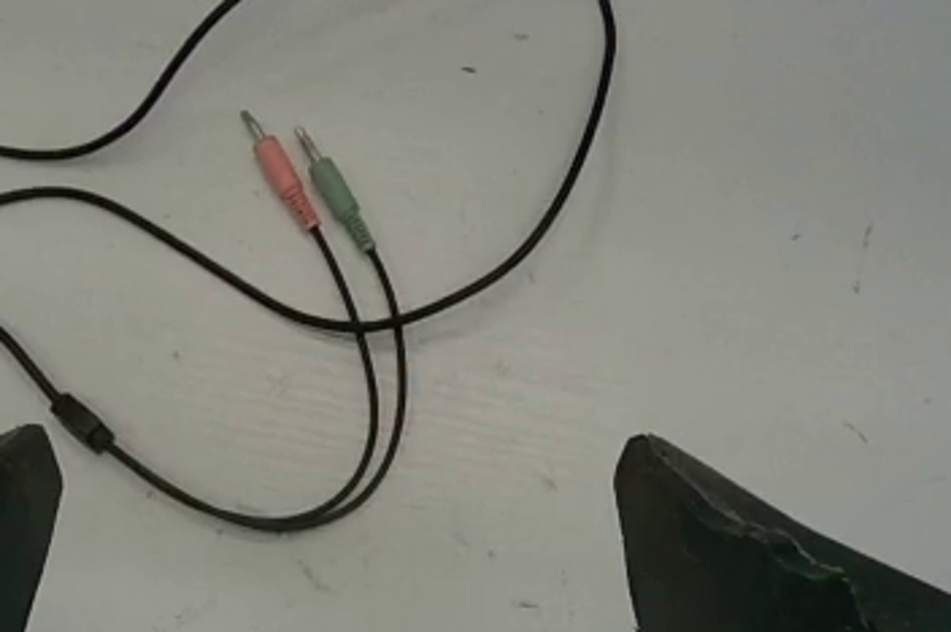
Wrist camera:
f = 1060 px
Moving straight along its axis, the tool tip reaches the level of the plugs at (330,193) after 16.7 centimetres.
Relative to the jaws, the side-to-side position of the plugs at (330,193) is 1.0 centimetres to the left.
